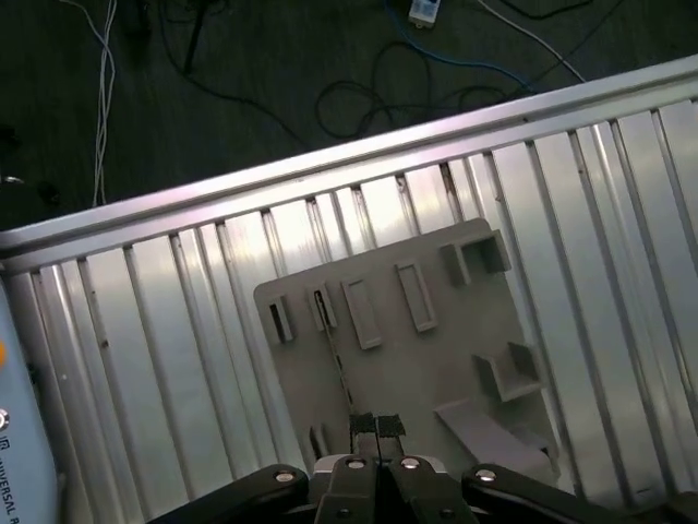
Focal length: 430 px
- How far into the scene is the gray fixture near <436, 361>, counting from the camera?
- 36 cm
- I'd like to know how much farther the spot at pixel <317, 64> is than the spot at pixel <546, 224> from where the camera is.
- 84 cm
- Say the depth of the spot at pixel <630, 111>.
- 38 cm
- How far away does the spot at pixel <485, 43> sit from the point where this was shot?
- 124 cm
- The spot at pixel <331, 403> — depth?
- 36 cm
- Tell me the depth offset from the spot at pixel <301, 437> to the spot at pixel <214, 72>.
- 85 cm
